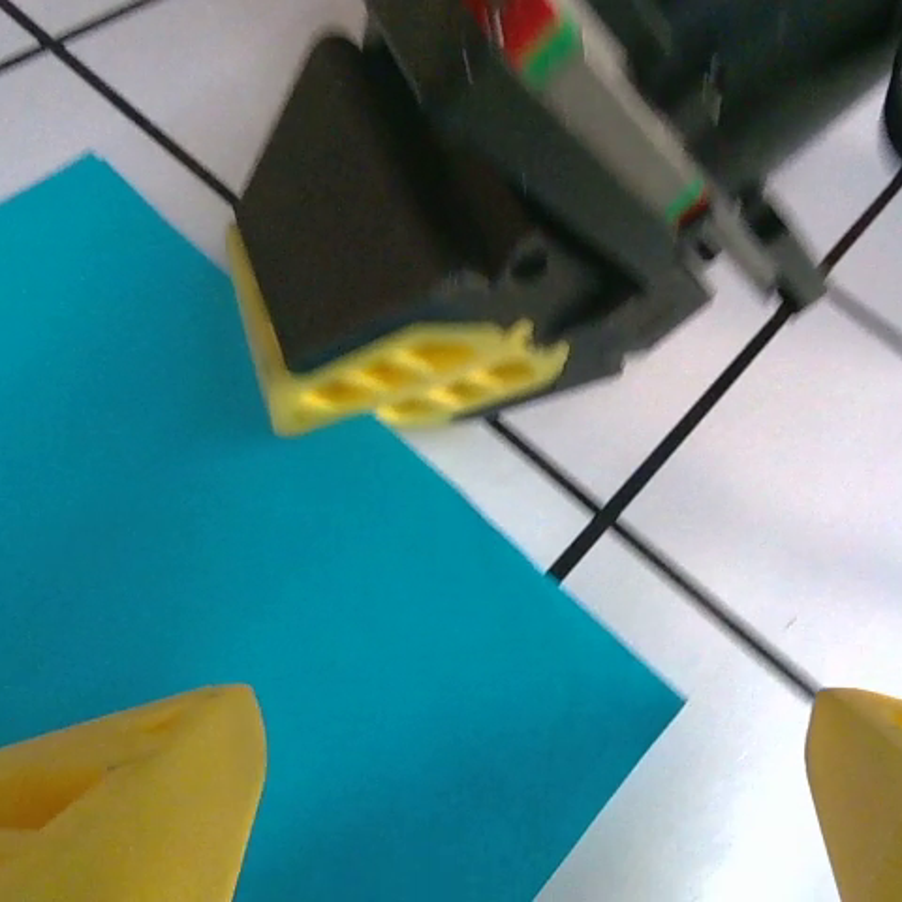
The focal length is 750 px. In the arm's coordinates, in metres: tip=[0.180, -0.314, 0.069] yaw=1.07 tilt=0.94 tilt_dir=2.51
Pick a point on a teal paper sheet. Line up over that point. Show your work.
Teal paper sheet: pixel (132, 549)
Going straight down, the gripper lands at: (476, 763)
Offset right in the picture ≈ -0.073 m
Offset up in the picture ≈ 0.039 m
Picture right, in the arm's axes = (cos(yaw), sin(yaw)) = (cos(1.07), sin(1.07)) = (0.480, 0.877)
Picture up, in the arm's axes = (-sin(yaw), cos(yaw)) = (-0.877, 0.480)
Move = offset right * picture right + offset up * picture up = -0.073 * (0.480, 0.877) + 0.039 * (-0.877, 0.480) = (-0.069, -0.045) m
Target = tip + move = (0.180, -0.314) + (-0.069, -0.045) = (0.111, -0.359) m
Distance to move = sqrt((-0.069)^2 + (-0.045)^2) = 0.082 m
Lined up already (within 0.02 m)? 0.082 >= 0.02, so no
